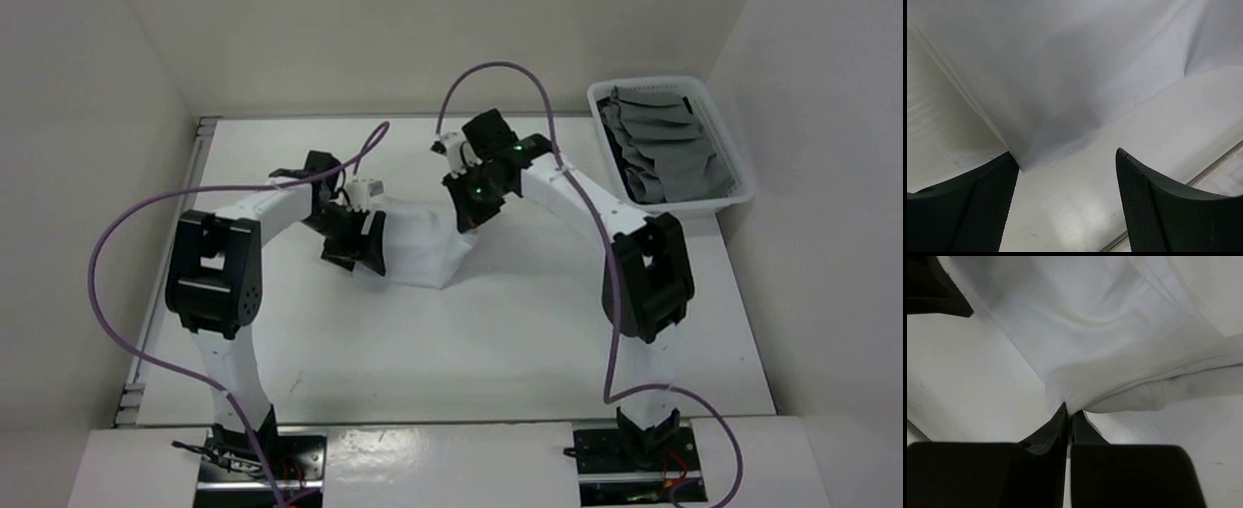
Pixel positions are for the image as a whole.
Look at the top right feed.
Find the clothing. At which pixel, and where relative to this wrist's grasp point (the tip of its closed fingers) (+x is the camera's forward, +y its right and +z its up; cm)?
(1064, 67), offset (-1.5, -0.1, 5.6)

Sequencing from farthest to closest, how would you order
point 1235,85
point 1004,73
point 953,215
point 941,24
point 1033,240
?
point 1235,85 → point 1033,240 → point 1004,73 → point 941,24 → point 953,215

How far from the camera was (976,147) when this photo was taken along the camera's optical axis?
0.14 metres

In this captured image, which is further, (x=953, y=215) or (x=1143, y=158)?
(x=1143, y=158)

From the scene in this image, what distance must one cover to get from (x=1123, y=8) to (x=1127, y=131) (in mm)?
111

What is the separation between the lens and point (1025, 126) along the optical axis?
0.14 m

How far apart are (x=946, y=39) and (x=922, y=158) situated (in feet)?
0.25

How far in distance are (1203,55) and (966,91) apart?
0.674 feet

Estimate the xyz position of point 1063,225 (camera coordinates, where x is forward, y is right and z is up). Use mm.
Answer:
(246, -13, -116)

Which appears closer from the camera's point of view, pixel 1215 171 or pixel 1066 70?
pixel 1066 70

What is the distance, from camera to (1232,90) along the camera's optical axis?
260 mm

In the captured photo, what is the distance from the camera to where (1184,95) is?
0.716 feet

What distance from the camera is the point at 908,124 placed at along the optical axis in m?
0.11

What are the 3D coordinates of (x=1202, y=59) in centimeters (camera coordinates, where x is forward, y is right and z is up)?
(19.6, 12.3, 6.6)

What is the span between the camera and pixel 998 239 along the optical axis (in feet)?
0.36

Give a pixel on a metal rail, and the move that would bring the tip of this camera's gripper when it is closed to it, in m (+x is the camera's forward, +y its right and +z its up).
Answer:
(1214,165), offset (0.227, 0.263, -0.053)

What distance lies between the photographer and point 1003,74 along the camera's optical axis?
120 mm

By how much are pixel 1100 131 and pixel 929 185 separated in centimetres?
13.6

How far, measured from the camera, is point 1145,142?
231 mm
